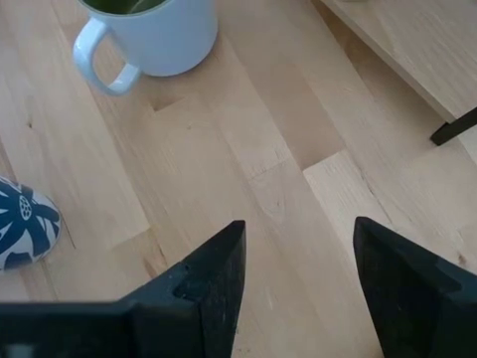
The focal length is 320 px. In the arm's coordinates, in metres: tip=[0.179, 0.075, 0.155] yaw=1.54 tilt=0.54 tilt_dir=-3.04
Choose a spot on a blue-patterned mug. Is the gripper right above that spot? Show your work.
Blue-patterned mug: pixel (6, 218)
Going straight down, the gripper lands at: (298, 236)
Error right in the image: about -0.200 m
Error up in the image: about 0.010 m
Image right, in the arm's axes = (cos(yaw), sin(yaw)) = (cos(1.54), sin(1.54)) = (0.031, 1.000)
Image up, in the arm's axes = (-sin(yaw), cos(yaw)) = (-1.000, 0.031)
Move = error right * image right + error up * image up = -0.200 * (0.031, 1.000) + 0.010 * (-1.000, 0.031) = (-0.016, -0.200) m
Goal = tip + move = (0.179, 0.075) + (-0.016, -0.200) = (0.163, -0.125) m
Distance to move = sqrt((-0.016)^2 + (-0.200)^2) = 0.201 m
Lined up (within 0.02 m)? 0.201 >= 0.02, so no
